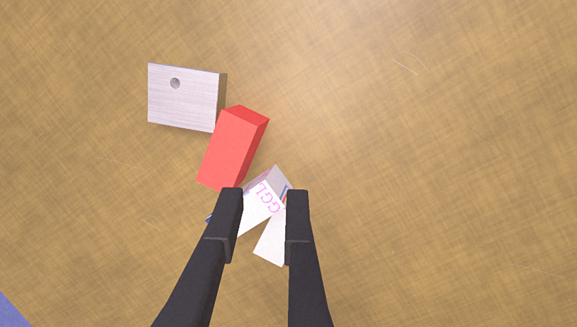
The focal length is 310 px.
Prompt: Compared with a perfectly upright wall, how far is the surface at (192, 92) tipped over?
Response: 90 degrees

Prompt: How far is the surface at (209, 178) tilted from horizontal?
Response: 0 degrees

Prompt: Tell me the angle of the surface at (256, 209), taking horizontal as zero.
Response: 0 degrees

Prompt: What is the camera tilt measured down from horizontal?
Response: 72 degrees

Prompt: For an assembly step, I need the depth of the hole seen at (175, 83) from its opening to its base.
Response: 9 mm

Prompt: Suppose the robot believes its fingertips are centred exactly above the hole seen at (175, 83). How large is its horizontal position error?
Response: 110 mm

